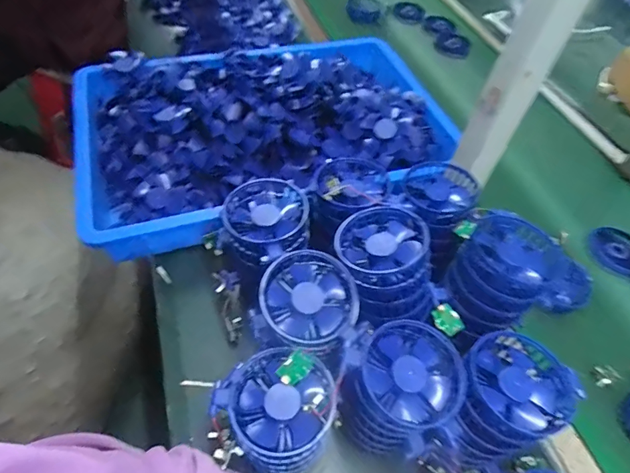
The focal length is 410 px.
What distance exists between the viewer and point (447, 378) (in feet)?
1.21

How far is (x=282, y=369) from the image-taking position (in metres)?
0.38

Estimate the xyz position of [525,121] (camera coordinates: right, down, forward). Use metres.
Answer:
(0.480, -0.262, 0.942)

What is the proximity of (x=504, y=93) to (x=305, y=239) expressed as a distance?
0.863 ft

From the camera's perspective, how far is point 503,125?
18.10 inches

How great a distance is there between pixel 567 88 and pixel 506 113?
0.59 metres

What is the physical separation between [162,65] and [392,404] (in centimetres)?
59.7

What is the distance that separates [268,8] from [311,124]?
501 mm

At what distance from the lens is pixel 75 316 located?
0.95 metres

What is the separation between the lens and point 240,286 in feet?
1.64

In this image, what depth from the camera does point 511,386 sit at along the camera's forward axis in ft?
1.17

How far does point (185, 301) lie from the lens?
21.63 inches

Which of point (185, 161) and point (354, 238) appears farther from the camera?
point (185, 161)

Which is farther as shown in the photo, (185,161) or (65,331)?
(65,331)

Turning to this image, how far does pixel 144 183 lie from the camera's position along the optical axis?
1.893 ft

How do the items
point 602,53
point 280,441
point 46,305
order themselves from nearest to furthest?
point 280,441 < point 46,305 < point 602,53

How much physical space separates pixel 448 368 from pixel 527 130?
0.77m

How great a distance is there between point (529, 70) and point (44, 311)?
1.00 m

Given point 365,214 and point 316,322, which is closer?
point 316,322

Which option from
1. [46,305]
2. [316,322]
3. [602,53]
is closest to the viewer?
[316,322]

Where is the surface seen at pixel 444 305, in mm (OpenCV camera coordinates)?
(141, 76, 451)

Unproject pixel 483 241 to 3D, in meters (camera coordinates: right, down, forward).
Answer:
(0.188, 0.006, 0.461)

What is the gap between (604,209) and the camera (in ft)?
2.97
